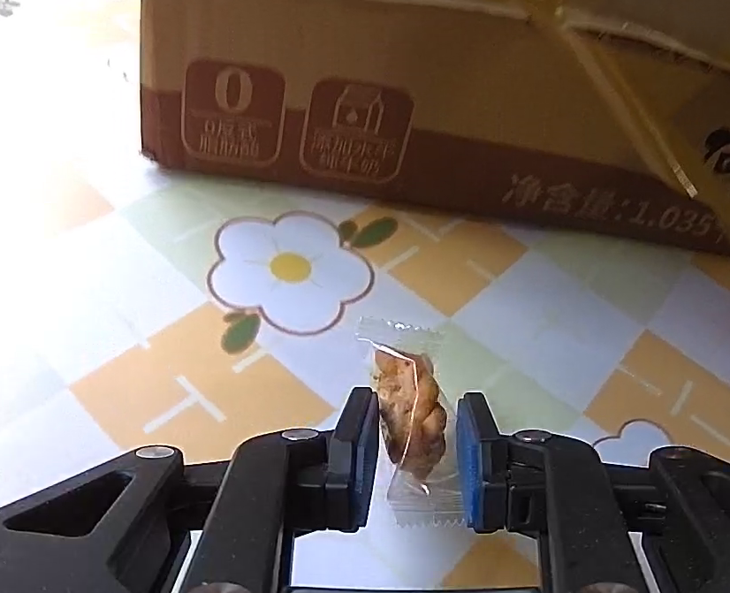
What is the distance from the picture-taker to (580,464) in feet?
0.30

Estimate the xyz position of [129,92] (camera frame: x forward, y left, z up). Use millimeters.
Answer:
(275, 107, 90)

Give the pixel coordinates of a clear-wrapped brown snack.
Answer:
(411, 419)

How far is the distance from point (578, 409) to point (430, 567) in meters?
0.08

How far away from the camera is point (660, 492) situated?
3.54 inches

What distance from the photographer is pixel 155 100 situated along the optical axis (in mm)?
219

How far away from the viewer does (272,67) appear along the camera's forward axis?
209mm

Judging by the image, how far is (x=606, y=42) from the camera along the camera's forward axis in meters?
0.20

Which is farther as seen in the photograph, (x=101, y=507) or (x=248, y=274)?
(x=248, y=274)

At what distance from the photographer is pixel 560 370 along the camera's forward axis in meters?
0.22

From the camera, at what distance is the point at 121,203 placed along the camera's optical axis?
22.8 centimetres

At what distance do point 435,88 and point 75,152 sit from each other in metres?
0.14

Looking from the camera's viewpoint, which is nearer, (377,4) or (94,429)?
(94,429)

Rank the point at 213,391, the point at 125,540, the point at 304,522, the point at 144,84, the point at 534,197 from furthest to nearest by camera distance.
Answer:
the point at 534,197 → the point at 144,84 → the point at 213,391 → the point at 304,522 → the point at 125,540

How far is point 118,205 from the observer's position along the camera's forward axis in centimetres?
22.8

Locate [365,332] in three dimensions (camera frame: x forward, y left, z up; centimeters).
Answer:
(21.2, 0.0, -1.2)

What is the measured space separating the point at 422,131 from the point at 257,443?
6.02 inches

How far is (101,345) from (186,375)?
0.093 ft
